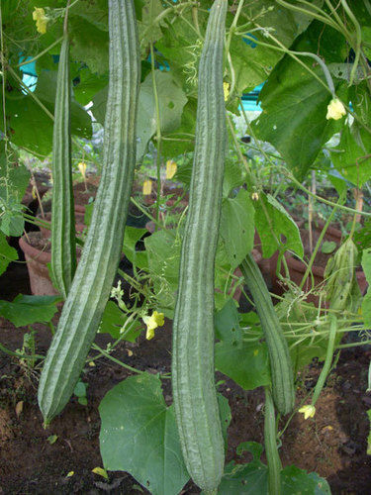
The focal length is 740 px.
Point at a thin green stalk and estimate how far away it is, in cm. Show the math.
Pixel: (157, 127)
Edge pixels: (151, 2), (157, 220)
Apparent span = √((157 - 151)² + (220 - 2)²) = 218 px
Physical span ≈ 26.4 cm
Depth = focal length × physical span / apparent span = 740 × 26.4 / 218 = 89.6 cm
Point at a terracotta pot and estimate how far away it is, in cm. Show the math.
Pixel: (316, 269)
Edge pixels: (272, 279), (360, 268)
Apparent span = √((360 - 272)² + (279 - 268)²) = 89 px
Physical span ≈ 21.9 cm
Depth = focal length × physical span / apparent span = 740 × 21.9 / 89 = 182.1 cm
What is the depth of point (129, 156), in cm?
75.4
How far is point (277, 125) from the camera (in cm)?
102.6
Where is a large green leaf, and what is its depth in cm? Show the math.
Pixel: (299, 102)
Edge pixels: (289, 165), (317, 23)
Apparent span = √((317 - 289)² + (165 - 23)²) = 145 px
Physical span ≈ 20.2 cm
Depth = focal length × physical span / apparent span = 740 × 20.2 / 145 = 103.1 cm
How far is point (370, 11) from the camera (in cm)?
94.1
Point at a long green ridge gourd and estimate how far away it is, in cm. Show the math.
Pixel: (63, 182)
Edge pixels: (63, 297), (67, 10)
Apparent span = √((67 - 63)² + (297 - 10)²) = 287 px
Physical span ≈ 30.7 cm
Depth = focal length × physical span / apparent span = 740 × 30.7 / 287 = 79.2 cm
